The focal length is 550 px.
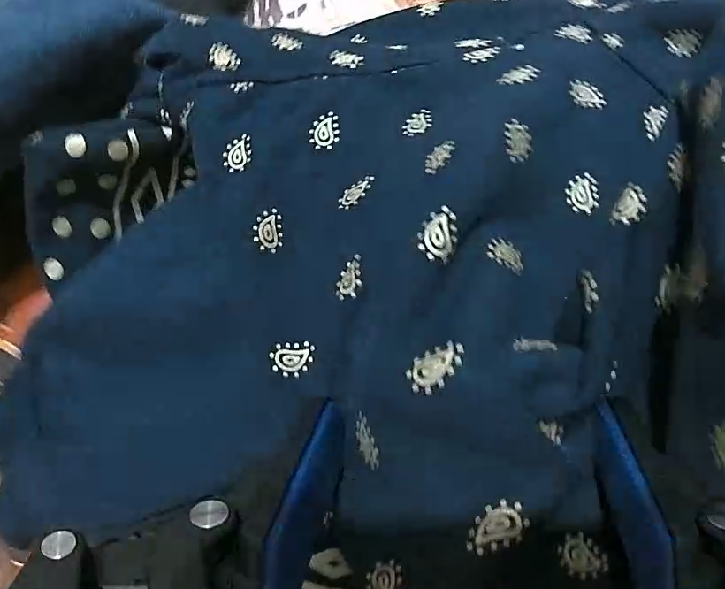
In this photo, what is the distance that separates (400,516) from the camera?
0.339 ft

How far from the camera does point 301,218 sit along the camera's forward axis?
0.139 m

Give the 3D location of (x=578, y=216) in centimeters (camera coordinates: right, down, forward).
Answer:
(4.7, -1.7, 11.2)

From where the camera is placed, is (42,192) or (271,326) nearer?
(271,326)

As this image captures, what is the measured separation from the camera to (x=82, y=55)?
0.574 feet

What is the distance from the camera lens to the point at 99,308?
0.545 feet

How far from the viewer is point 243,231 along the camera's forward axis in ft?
0.477

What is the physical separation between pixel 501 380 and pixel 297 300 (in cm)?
5.6

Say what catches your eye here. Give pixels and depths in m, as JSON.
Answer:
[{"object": "large navy garment", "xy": [469, 199], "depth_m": 0.116}]

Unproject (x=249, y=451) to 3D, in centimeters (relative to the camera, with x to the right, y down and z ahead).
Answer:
(-3.0, 4.0, 13.3)

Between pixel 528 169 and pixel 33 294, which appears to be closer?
pixel 528 169

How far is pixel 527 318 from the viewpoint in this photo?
0.107m

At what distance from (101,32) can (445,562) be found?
0.677 feet

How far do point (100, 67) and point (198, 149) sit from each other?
0.267ft

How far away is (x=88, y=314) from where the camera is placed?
16.8 cm

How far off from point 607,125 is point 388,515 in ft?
0.336

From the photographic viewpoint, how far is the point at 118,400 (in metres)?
0.156

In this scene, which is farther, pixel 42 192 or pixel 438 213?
pixel 42 192
